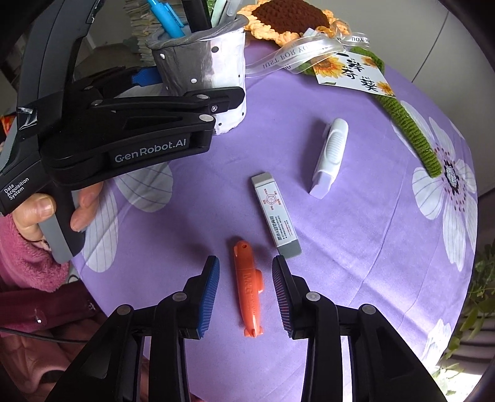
| distance from the orange highlighter at (249,297) to the printed card at (355,72) | 26.5 cm |
| the orange highlighter span across | 1.8 cm |
| 3D distance between the white correction tape at (329,154) and the purple flowered tabletop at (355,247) | 7.3 cm |
| range to the printed card | 15.7 cm |
| measured depth of the white correction tape | 12.8 cm |
